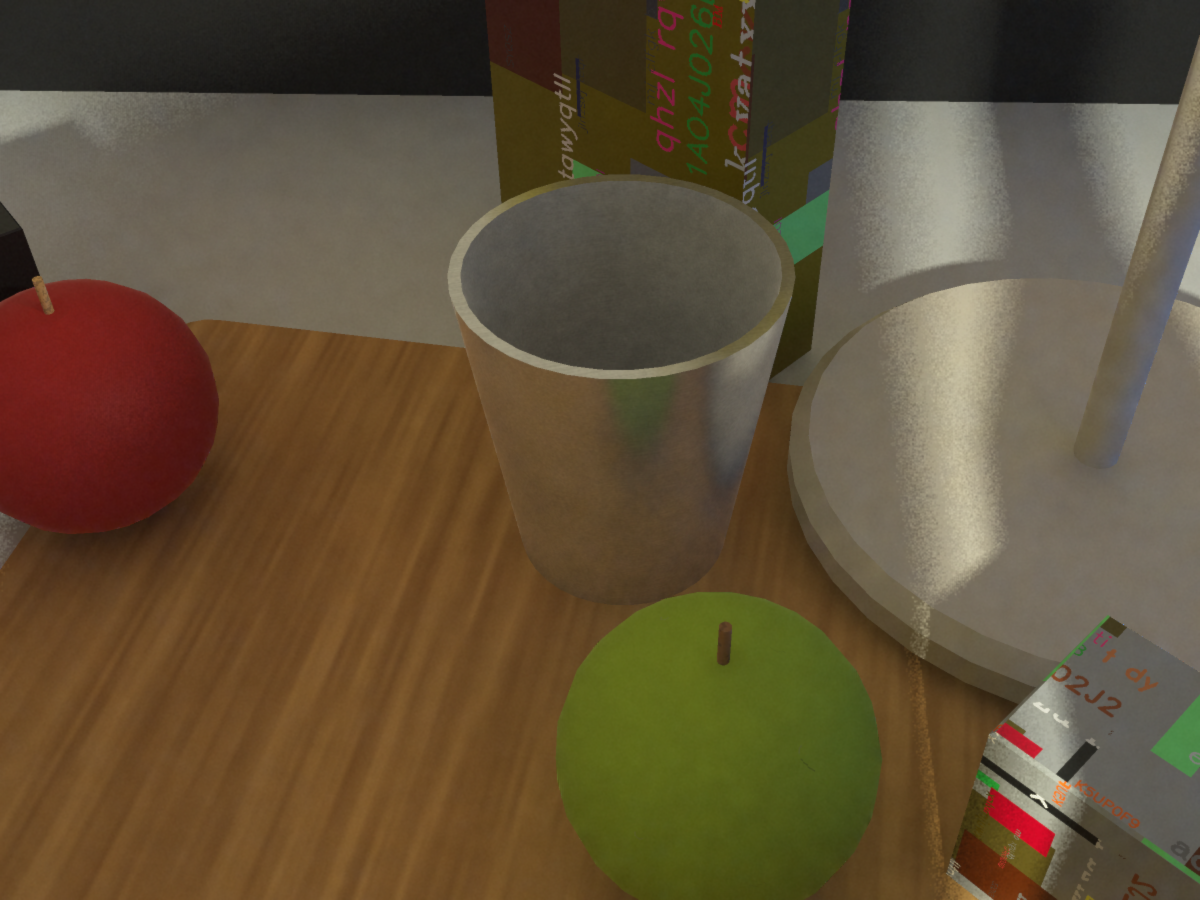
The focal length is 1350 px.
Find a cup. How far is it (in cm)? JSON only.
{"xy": [622, 440], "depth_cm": 30.0}
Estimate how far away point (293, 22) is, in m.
0.535
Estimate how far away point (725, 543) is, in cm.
36.8
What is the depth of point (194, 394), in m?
0.355
